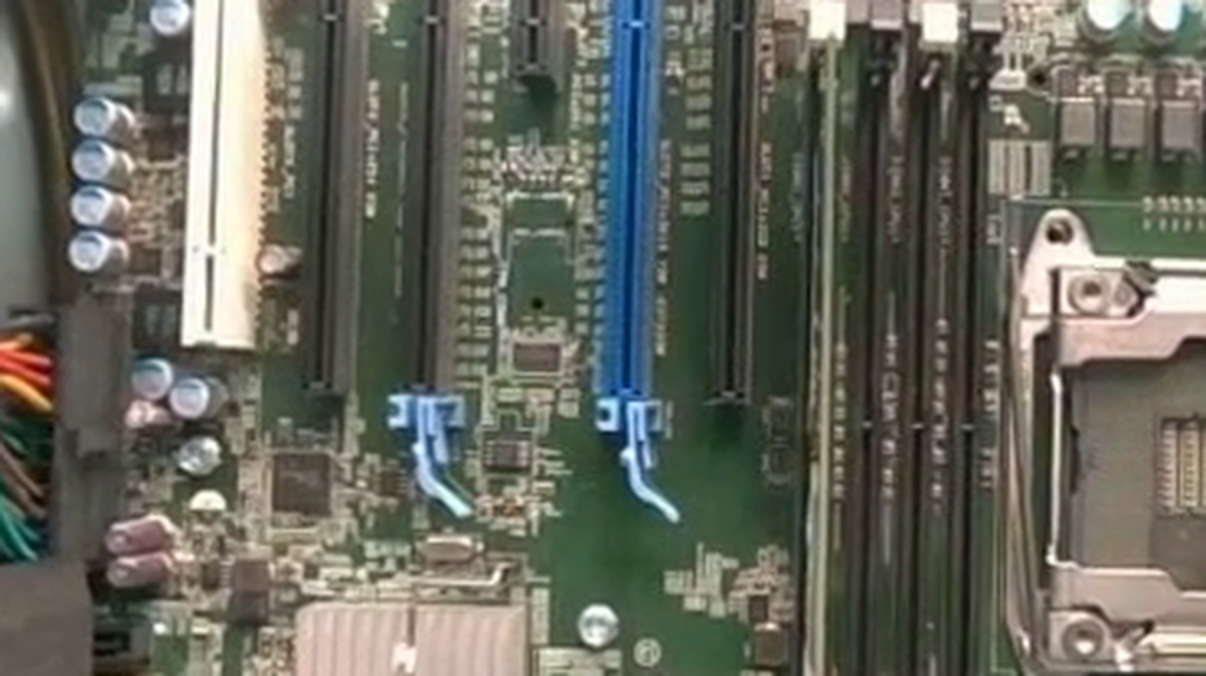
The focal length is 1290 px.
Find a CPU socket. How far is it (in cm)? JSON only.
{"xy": [1191, 445], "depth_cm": 26.4}
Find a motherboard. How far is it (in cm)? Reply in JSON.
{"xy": [871, 295], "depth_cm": 26.4}
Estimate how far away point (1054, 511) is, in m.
0.260
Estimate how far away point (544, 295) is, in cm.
26.6
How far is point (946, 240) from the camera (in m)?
0.264
